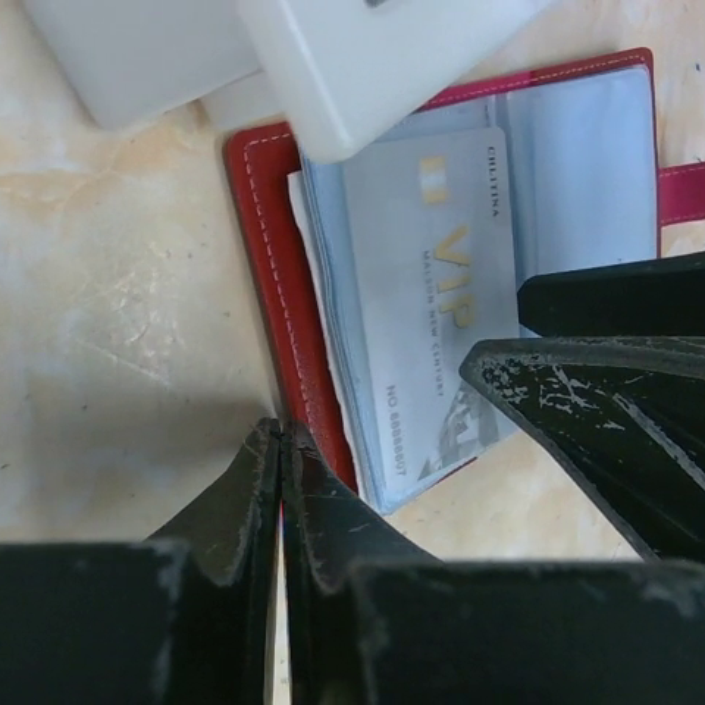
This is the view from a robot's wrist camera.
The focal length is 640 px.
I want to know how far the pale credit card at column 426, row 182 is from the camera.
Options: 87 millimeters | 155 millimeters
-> 155 millimeters
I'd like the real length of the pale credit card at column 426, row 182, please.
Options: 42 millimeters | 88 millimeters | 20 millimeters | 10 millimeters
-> 88 millimeters
